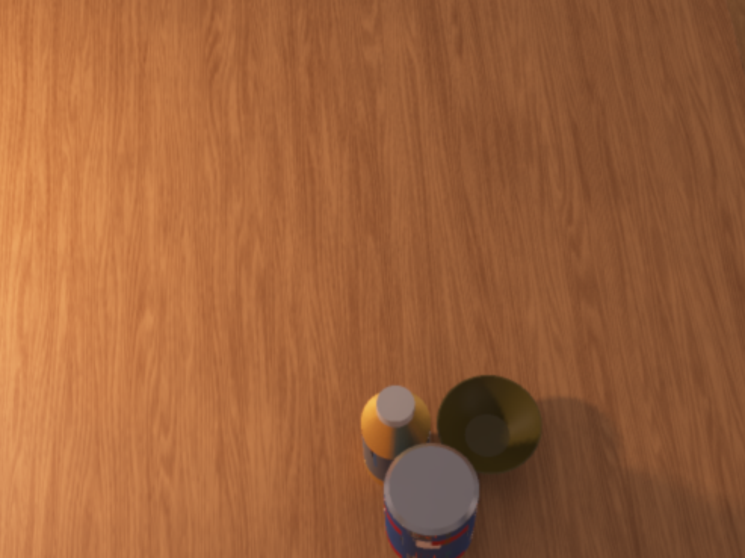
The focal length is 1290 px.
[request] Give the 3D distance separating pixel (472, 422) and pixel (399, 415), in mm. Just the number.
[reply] 148
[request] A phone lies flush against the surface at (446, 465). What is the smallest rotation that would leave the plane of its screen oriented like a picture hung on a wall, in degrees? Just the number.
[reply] 90
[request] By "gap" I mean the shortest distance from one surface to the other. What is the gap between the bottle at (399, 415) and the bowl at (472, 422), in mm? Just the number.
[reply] 9
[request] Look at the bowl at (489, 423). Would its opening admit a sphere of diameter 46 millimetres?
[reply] Yes
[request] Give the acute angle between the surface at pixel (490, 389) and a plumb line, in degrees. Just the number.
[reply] 39
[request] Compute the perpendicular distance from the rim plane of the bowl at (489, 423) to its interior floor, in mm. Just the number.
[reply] 29
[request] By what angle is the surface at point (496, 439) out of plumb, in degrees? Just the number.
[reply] 90
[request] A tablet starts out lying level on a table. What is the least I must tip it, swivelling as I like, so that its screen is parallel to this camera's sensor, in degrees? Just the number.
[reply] 27
